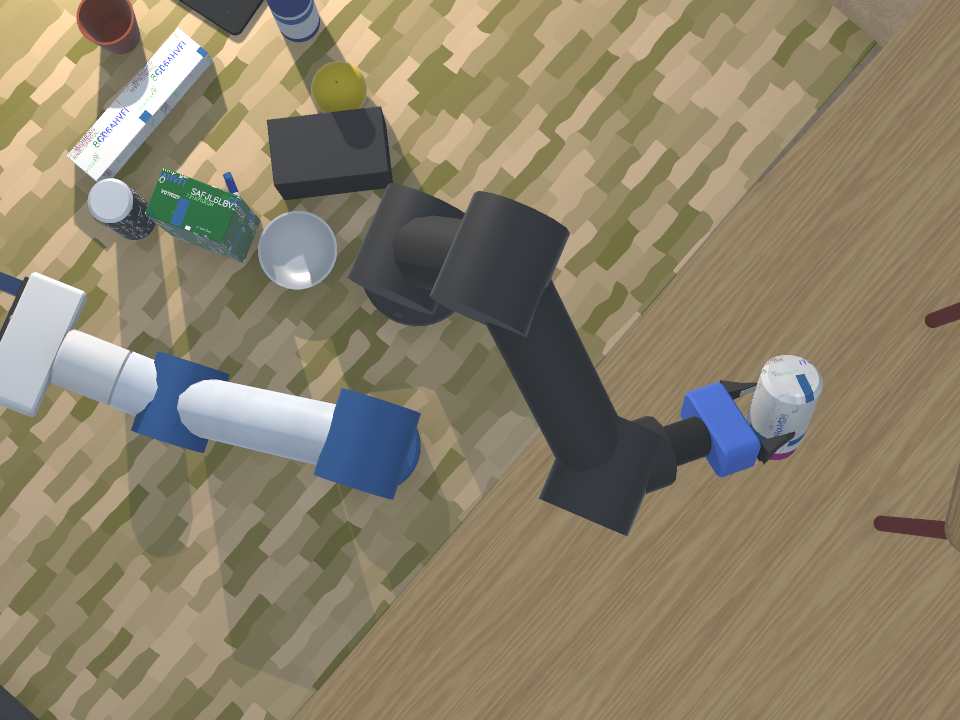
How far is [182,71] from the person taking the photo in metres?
1.880

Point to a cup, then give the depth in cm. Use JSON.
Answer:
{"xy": [109, 24], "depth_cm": 192.1}

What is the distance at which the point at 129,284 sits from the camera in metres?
1.899

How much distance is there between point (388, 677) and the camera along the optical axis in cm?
271.7

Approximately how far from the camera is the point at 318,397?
1.887 m

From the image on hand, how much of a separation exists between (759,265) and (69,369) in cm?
147.6

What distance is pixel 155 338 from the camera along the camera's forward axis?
189.4 cm

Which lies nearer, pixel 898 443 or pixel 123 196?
pixel 123 196

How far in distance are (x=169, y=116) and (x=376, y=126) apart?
0.944ft

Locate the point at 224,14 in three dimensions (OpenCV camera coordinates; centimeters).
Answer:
(-32.2, -43.5, 191.8)

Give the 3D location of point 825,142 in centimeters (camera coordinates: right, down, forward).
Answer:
(63.4, -39.9, 279.1)

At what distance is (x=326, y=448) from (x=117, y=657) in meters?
0.511

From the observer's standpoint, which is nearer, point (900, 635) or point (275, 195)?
point (275, 195)

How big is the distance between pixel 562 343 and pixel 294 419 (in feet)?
0.947

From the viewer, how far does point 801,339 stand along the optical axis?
276.2cm

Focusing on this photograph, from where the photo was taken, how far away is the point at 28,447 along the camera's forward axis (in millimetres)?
1883

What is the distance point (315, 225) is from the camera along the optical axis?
6.202 feet

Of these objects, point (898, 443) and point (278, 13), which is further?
point (898, 443)
